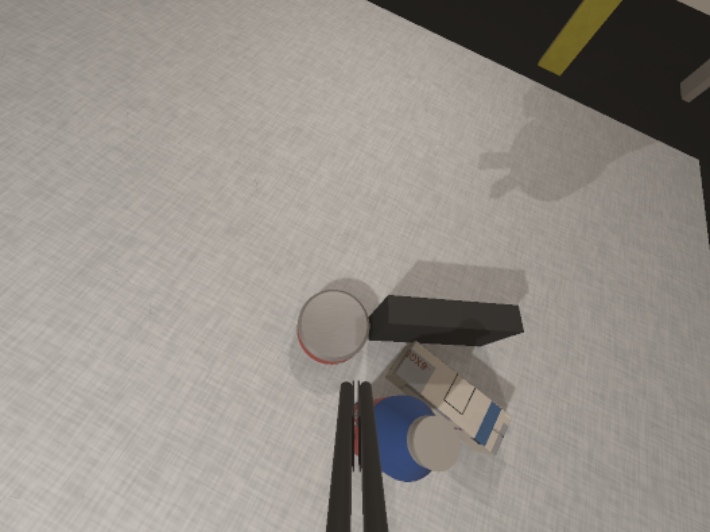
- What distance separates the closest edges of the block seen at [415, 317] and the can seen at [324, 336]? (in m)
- ~0.006 meters
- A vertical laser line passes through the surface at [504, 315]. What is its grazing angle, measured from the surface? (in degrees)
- ~90°
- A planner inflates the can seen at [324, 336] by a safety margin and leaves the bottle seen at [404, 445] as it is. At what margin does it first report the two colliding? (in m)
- ~0.046 meters
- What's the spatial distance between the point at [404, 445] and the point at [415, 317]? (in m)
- ~0.140 meters
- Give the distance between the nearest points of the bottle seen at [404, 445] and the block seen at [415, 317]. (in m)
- ~0.068 meters
